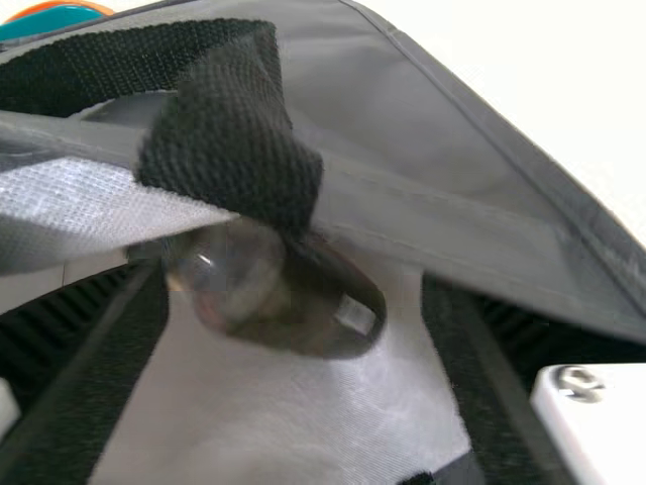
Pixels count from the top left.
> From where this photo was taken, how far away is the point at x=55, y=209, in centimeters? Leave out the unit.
8.6
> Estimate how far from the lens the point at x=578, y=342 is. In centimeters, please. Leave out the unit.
7.7
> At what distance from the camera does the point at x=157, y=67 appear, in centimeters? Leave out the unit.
13.5
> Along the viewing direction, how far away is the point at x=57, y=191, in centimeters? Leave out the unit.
8.5
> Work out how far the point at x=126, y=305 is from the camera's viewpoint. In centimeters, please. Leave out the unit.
9.1
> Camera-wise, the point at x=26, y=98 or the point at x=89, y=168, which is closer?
point at x=89, y=168
